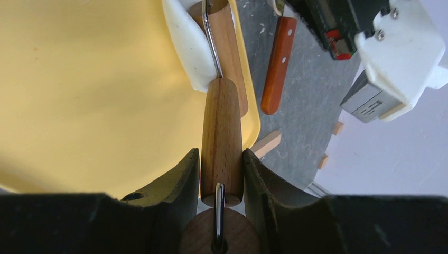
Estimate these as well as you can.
For the yellow board at x=101, y=105 to come late in a sideways sweep across the picture, which side should the sweep start on, left or right?
A) left
B) right
B

Someone ordered these by distance from the lens, farthest first: the wooden rolling pin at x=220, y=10, then the red-brown handle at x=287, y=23. Is that correct or wrong?
A) correct
B) wrong
B

